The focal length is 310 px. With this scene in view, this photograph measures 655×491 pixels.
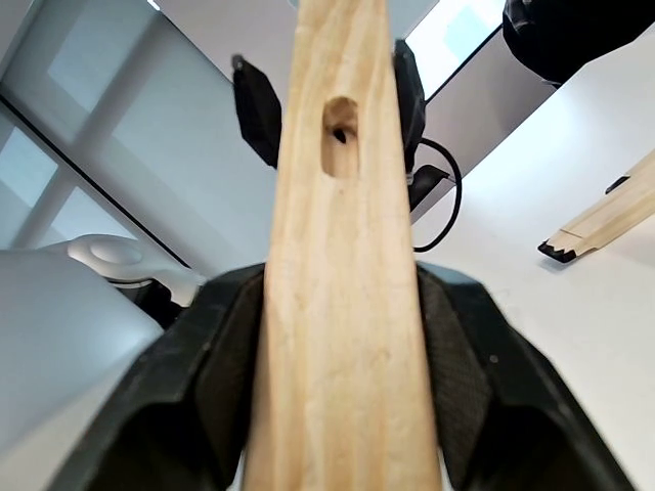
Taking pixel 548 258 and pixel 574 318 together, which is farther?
pixel 548 258

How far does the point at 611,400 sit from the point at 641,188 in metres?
0.19

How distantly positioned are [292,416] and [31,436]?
0.499ft

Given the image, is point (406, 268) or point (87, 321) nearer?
point (406, 268)

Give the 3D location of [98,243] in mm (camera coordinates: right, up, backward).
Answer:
(-183, 14, -245)

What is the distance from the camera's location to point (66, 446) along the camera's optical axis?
138 mm

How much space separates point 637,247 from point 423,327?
27.2 cm

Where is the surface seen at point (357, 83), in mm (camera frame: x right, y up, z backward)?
(8, 56, -99)

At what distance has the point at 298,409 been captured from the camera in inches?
2.63

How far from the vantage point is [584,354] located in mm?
206

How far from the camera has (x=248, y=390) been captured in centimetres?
6.8

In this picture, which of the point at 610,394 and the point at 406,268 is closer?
the point at 406,268

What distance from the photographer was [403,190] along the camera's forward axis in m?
0.09

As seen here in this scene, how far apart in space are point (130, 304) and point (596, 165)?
495mm

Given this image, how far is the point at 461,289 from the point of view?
65 mm

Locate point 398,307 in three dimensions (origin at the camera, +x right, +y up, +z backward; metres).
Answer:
(0.016, -0.011, -0.073)

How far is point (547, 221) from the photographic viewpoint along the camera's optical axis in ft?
1.16

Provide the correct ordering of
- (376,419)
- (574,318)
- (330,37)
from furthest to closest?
(574,318), (330,37), (376,419)

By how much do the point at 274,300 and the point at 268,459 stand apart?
0.108ft

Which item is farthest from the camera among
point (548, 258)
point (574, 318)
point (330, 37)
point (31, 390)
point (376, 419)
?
point (548, 258)

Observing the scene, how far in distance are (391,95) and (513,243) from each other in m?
0.34

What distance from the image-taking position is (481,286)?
67mm

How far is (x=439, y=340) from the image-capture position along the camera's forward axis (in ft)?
0.21
